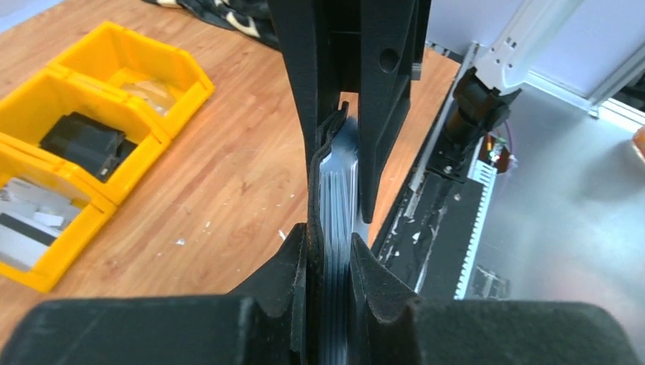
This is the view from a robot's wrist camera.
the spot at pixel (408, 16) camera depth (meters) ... 0.13
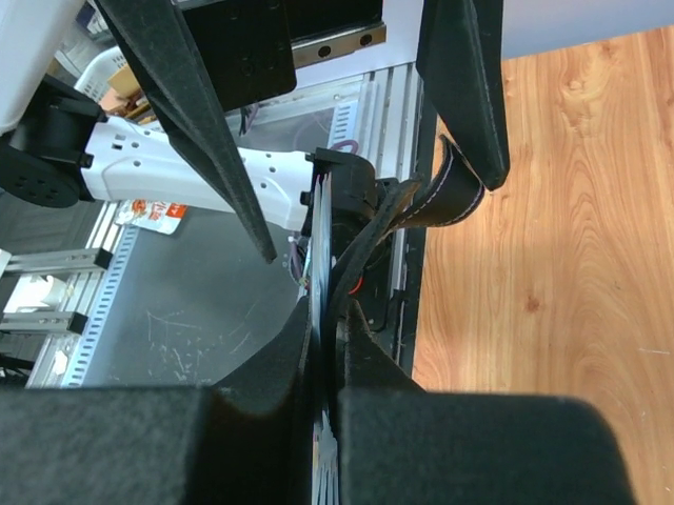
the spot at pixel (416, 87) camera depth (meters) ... 0.64
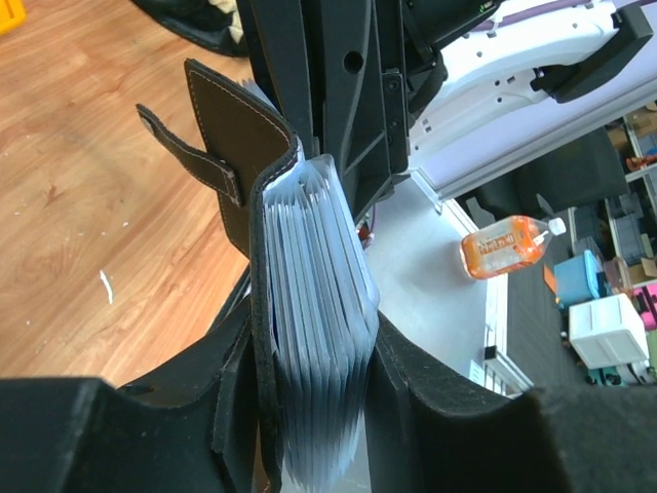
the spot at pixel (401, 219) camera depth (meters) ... 0.86
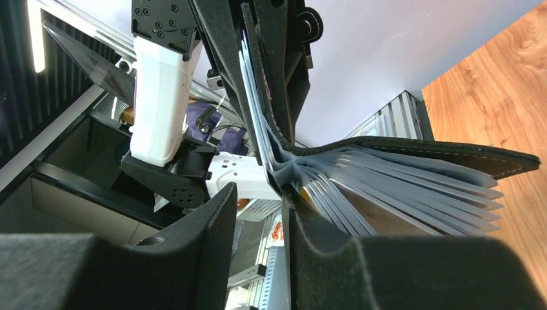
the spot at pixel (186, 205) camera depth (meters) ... 0.42
